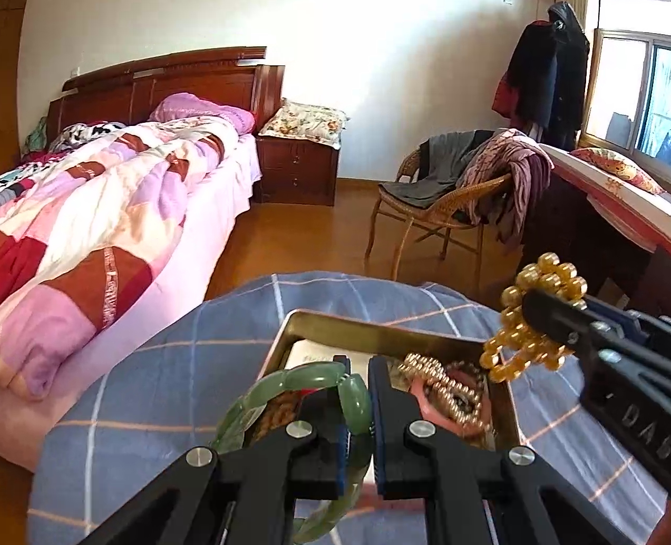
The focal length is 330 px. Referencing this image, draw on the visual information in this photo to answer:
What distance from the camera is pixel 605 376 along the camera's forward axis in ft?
0.21

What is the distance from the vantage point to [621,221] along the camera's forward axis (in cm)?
85.4

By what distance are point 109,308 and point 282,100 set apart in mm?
1908

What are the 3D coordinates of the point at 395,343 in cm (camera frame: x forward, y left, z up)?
(29.4, -5.5, -6.6)

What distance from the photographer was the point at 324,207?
214.4cm

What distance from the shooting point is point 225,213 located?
4.246 ft

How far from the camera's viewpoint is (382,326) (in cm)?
28.4

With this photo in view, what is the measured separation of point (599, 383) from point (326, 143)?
2000 mm

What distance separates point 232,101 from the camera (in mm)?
1852

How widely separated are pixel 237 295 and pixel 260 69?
6.681 feet

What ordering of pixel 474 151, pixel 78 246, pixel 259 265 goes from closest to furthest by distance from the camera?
1. pixel 78 246
2. pixel 474 151
3. pixel 259 265

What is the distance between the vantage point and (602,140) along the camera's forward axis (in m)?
1.71

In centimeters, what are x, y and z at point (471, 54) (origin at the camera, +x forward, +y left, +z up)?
(192.9, -101.2, 169.8)

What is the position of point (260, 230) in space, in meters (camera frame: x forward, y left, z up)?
(1.804, 0.429, 0.238)

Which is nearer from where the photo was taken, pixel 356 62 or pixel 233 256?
pixel 233 256

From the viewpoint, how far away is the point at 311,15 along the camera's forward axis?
68.99 inches

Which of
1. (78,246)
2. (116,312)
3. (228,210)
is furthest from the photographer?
(228,210)

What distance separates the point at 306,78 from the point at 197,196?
4.970 ft

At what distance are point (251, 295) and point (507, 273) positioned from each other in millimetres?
1645

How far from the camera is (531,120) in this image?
5.350 feet

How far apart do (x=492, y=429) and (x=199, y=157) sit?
3.978 feet

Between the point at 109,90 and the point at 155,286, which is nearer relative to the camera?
the point at 155,286

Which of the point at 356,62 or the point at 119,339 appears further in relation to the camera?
the point at 356,62
